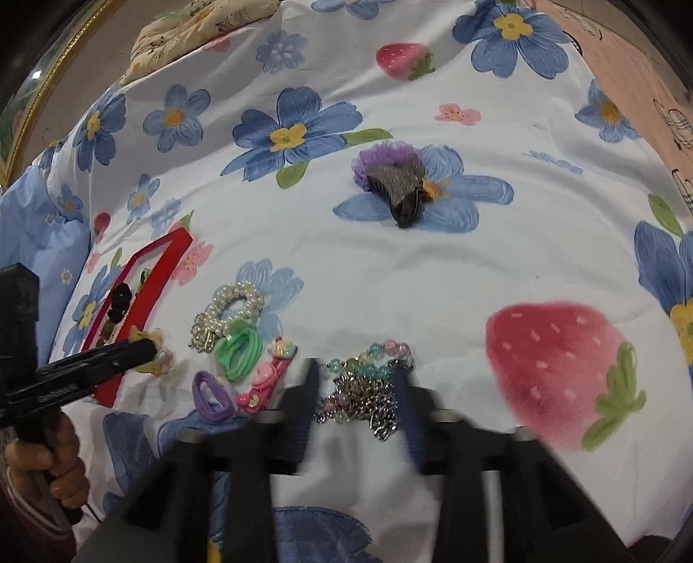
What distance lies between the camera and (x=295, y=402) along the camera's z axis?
0.089 metres

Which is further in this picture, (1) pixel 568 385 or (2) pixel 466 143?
(2) pixel 466 143

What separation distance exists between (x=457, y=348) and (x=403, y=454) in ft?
0.223

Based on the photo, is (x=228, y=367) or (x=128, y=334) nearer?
(x=228, y=367)

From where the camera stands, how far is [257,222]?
1.000 ft

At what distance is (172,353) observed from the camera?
22.1 centimetres

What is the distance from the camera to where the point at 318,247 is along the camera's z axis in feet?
0.792

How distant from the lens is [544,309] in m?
0.143

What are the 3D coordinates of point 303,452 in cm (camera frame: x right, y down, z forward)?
(-1.4, 4.7, 7.0)

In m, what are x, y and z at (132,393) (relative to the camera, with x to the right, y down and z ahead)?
(-0.239, 0.105, 0.203)

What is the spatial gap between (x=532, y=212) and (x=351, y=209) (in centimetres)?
18.0

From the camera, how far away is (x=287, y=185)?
33.7 centimetres

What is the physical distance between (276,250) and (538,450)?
26.3 centimetres

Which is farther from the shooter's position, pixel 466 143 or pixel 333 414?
pixel 466 143

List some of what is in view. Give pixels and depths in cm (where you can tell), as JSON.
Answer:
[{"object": "pink clip", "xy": [269, 381], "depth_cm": 16.3}, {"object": "purple tie", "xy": [212, 396]}]

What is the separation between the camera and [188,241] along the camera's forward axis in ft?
1.163

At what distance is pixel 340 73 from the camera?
395 mm

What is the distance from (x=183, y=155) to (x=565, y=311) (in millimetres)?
709
